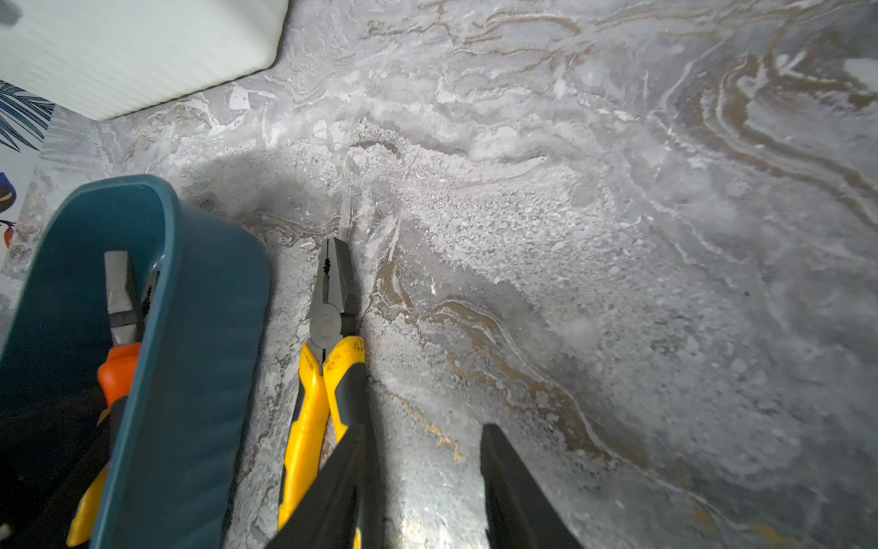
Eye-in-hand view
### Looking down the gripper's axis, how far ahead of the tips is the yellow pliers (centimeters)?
5.1 centimetres.

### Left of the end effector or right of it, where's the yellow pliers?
Left.

